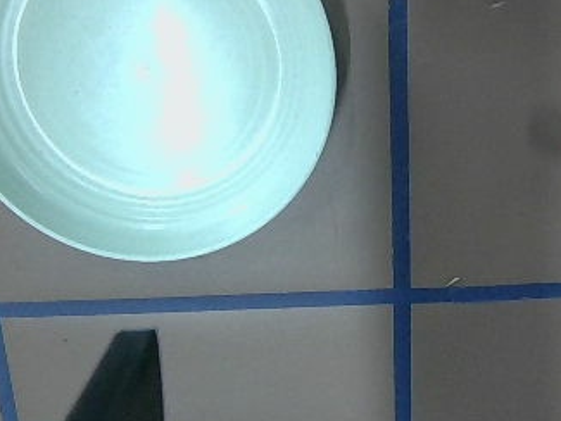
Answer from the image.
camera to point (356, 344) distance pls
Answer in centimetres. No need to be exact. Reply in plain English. Judging by eye, point (356, 344) is 48 centimetres from the camera.
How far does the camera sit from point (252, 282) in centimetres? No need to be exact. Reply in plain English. From the lens, point (252, 282) is about 47 centimetres away.
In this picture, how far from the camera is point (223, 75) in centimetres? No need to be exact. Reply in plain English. Along the camera's viewing axis, point (223, 75) is 42 centimetres out.
